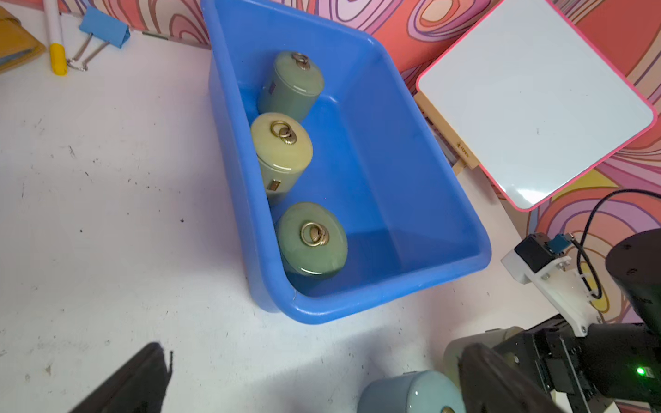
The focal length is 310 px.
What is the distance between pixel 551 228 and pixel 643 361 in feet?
1.712

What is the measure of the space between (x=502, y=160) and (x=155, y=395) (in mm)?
713

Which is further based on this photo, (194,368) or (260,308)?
(260,308)

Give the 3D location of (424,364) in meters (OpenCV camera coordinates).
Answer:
(0.122, 0.192, 0.427)

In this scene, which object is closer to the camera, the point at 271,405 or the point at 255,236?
the point at 255,236

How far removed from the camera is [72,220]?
0.289 meters

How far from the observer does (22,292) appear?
9.83 inches

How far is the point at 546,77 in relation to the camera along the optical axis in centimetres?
61.9

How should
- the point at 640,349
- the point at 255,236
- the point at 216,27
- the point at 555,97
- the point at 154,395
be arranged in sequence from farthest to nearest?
the point at 555,97 > the point at 216,27 > the point at 640,349 > the point at 255,236 > the point at 154,395

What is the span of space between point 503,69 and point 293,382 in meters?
0.659

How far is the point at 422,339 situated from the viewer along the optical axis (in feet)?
1.456

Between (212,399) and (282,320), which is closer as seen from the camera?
(212,399)

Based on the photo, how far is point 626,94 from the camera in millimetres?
587

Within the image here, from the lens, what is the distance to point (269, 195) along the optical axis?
0.374 meters

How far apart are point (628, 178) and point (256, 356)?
2.421 feet

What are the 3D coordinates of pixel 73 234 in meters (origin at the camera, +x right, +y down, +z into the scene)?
(-0.245, 0.025, 0.284)

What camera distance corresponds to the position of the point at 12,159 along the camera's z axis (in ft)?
0.932

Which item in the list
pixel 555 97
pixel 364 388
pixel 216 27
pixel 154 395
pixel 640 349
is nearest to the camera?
pixel 154 395

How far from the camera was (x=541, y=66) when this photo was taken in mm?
619

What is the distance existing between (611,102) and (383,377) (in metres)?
0.626

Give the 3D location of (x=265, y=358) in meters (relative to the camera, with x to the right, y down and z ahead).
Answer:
(-0.068, 0.146, 0.328)

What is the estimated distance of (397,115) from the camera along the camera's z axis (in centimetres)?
49.7

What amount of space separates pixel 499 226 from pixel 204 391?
2.062ft
